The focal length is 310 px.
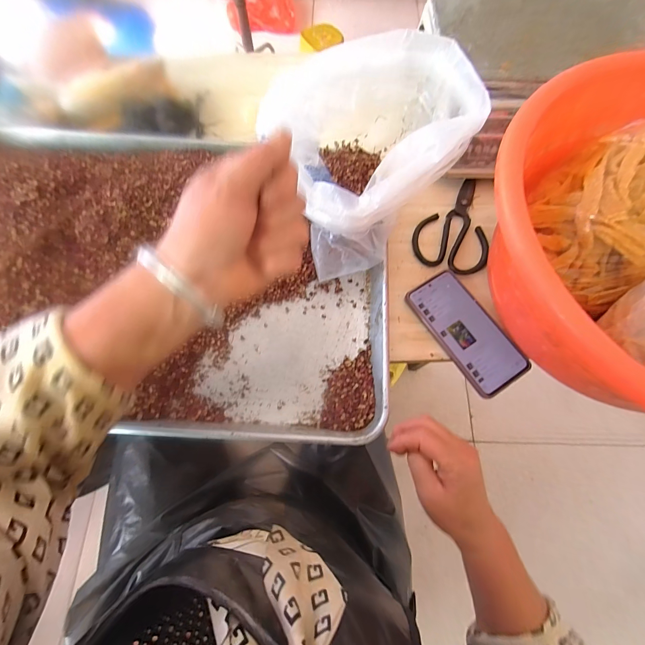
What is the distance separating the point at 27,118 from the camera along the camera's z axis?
0.488m

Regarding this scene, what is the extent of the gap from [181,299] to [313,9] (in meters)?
2.710

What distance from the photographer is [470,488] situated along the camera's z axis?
0.893 ft

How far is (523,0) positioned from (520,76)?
0.624 feet

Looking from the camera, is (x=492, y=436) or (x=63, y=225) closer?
(x=63, y=225)

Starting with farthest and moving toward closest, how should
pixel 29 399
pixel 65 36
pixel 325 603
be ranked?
pixel 65 36
pixel 325 603
pixel 29 399

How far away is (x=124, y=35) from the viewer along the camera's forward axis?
1.877m

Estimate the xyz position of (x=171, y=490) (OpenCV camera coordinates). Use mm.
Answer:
(-224, 250, 467)

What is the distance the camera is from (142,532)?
17.37 inches

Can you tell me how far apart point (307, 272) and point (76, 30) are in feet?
2.300

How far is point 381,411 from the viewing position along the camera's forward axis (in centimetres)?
34.4

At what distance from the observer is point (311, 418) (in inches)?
14.83

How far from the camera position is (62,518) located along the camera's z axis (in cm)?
25.1

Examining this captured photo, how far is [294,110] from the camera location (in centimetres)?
35.9

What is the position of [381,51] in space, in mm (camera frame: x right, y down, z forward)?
(67, -309, 358)

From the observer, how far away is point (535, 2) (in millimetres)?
504

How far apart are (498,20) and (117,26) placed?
239.4 cm

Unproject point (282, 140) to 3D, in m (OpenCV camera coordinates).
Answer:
(-0.024, -0.110, 0.191)

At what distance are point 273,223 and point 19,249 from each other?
11.80 inches

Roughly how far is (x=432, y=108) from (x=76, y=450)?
0.534m

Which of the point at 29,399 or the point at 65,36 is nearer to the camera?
the point at 29,399

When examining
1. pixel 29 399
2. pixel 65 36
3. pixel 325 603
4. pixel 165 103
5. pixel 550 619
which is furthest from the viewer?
pixel 65 36

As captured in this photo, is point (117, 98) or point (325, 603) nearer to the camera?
point (325, 603)
